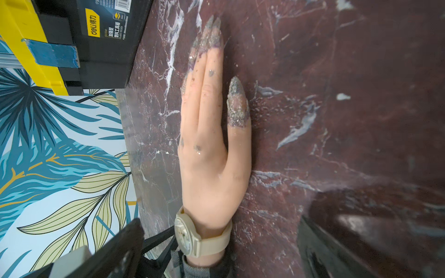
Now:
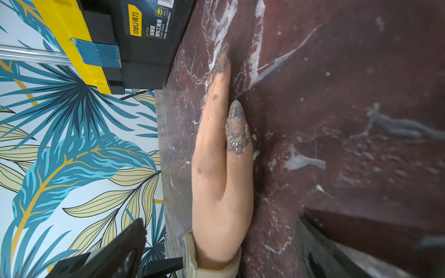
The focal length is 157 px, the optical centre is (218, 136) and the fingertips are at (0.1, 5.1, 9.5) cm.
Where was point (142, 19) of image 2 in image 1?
[100, 22]
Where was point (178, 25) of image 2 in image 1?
[136, 27]
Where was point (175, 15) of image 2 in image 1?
[133, 19]
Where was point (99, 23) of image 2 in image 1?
[55, 25]
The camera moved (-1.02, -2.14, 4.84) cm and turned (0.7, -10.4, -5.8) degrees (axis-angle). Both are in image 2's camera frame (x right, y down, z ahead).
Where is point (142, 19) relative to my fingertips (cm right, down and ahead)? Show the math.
Same point in image 1: (100, 22)
Lens distortion: small
Corrected for the turn = (100, 22) rotated by (-0.7, 10.4, 5.8) degrees = (151, 27)
Shift in x = 151 - 142 = 9 px, too small to triangulate
Estimated depth: about 22.2 cm
Right of the camera: about -10.9 cm
Down from the camera: about -15.5 cm
Offset = (right, down, depth) - fingertips = (-10.9, -15.5, 22.2) - (0.1, 5.1, 9.5) = (-11.0, -20.6, 12.7) cm
Between the fingers? no
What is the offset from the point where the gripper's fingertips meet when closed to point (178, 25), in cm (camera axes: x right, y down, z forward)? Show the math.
Same point in image 1: (136, 27)
Lens distortion: small
Corrected for the turn = (136, 27) rotated by (-0.7, 10.4, 5.8) degrees = (180, 31)
Shift in y = 31 - 25 = 6 px, too small to triangulate
Estimated depth: about 24.1 cm
Right of the camera: about -6.3 cm
Down from the camera: about -16.0 cm
Offset = (right, down, depth) - fingertips = (-6.3, -16.0, 24.1) - (0.1, 5.1, 9.5) = (-6.4, -21.1, 14.6) cm
Between the fingers? no
